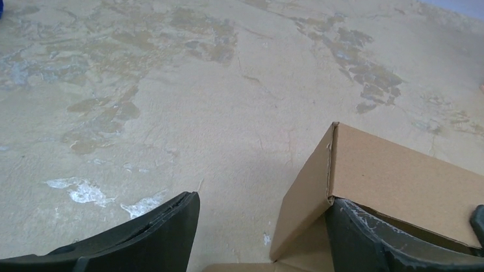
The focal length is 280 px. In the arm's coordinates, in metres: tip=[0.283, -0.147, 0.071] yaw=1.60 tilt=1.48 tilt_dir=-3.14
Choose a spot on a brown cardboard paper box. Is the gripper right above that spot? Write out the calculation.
Brown cardboard paper box: at (425, 193)
Spot straight below the gripper: (237, 236)
Gap right in the image ≈ 0.079 m
Gap up in the image ≈ -0.001 m
Image right, in the arm's axes = (cos(yaw), sin(yaw)) = (cos(1.60), sin(1.60)) = (-0.029, 1.000)
Image up, in the arm's axes = (-sin(yaw), cos(yaw)) = (-1.000, -0.029)
Move = gap right · image right + gap up · image up = 0.079 · (-0.029, 1.000) + (-0.001) · (-1.000, -0.029) = (-0.001, 0.079) m
New position = tip + move = (0.283, -0.147) + (-0.001, 0.079) = (0.282, -0.068) m
Distance to move = √((-0.001)² + 0.079²) = 0.079 m
Lined up (within 0.02 m)? 0.079 ≥ 0.02, so no
